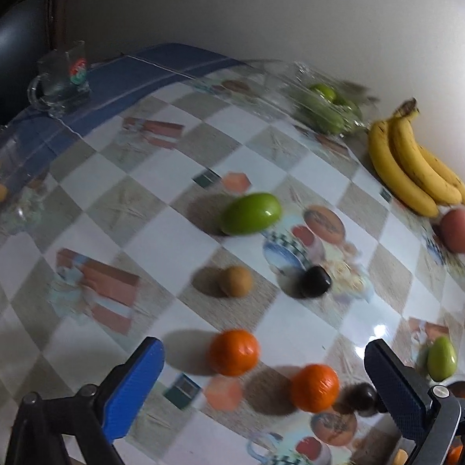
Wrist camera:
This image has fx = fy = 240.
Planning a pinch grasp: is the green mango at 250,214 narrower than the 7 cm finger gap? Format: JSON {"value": true}
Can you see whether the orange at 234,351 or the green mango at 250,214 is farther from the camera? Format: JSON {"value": "green mango"}
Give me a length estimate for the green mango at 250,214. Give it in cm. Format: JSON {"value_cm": 5.6}
